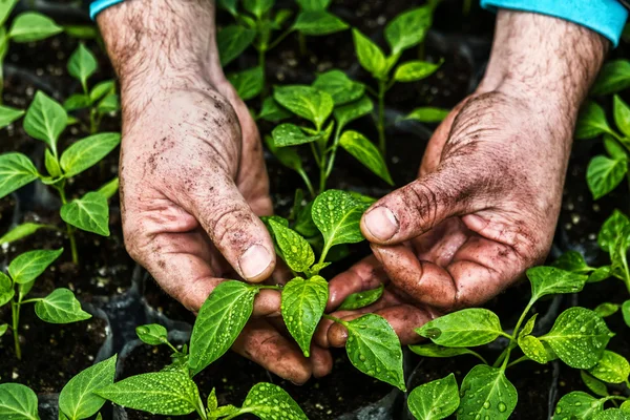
camera range to the green leaf at (x=154, y=393): 693 millimetres
distance camera to the stem at (x=69, y=228): 835 millimetres
range to the spot at pixel (x=148, y=63): 834 millimetres
camera range to the spot at pixel (x=206, y=137): 776 millimetres
depth of the spot at pixel (x=189, y=55): 841 millimetres
the spot at pixel (x=345, y=97) camera distance: 857 millimetres
true distance the green leaf at (x=154, y=393) to the stem at (x=69, y=228): 183 millimetres
